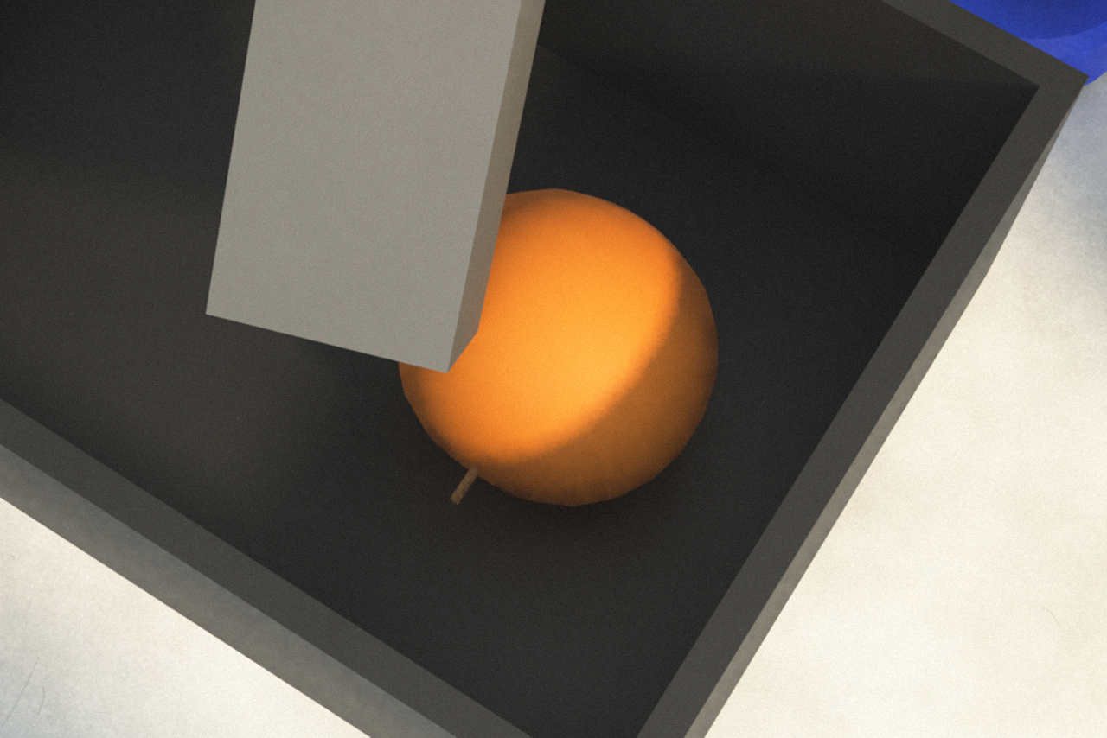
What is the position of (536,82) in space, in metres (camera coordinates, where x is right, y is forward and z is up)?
(-0.005, 0.594, 0.083)

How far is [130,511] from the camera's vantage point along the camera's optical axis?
432 mm

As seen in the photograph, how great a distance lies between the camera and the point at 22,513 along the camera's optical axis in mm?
556

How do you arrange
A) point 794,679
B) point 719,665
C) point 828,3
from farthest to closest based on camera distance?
1. point 794,679
2. point 828,3
3. point 719,665

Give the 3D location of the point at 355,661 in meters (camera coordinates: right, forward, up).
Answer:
(-0.041, 0.421, -0.060)

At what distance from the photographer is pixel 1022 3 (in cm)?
56.4

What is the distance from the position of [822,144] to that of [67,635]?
0.239 metres

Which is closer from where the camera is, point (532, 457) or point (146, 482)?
point (532, 457)

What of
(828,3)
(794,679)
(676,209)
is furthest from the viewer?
(676,209)

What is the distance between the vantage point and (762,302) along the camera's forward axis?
0.571 m

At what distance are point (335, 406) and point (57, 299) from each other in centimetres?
8.5

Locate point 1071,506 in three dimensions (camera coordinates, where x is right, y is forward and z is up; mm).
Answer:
(140, 554, -37)

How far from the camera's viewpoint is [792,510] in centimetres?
43.1

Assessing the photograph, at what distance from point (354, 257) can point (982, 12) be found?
8.29 inches

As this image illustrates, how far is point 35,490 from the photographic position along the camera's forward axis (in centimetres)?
48.2

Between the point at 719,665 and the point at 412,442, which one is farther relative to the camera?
the point at 412,442

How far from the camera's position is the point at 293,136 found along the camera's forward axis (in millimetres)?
444

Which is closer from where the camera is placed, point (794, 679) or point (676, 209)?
point (794, 679)

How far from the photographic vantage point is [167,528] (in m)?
0.431

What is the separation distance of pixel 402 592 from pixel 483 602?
0.022 metres

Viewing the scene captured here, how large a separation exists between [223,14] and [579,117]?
0.109 metres

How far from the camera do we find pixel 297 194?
44.8 cm

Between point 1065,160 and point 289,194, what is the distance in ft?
0.812
